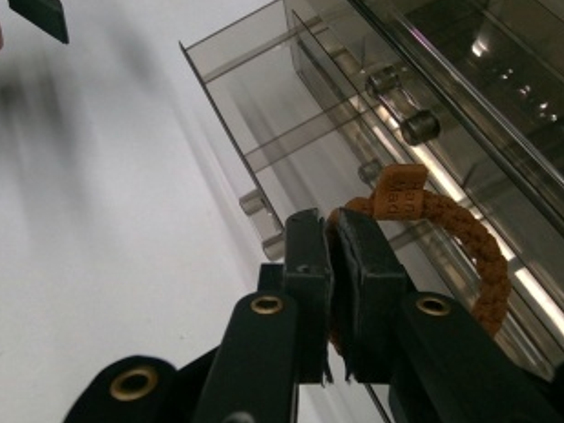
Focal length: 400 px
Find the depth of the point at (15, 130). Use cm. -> 30cm.
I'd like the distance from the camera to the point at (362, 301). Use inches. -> 3in.
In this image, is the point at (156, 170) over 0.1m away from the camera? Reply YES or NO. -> YES.
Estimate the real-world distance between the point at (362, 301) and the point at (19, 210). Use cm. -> 28cm.
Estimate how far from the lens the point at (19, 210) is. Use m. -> 0.27m.
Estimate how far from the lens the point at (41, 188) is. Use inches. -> 11in.
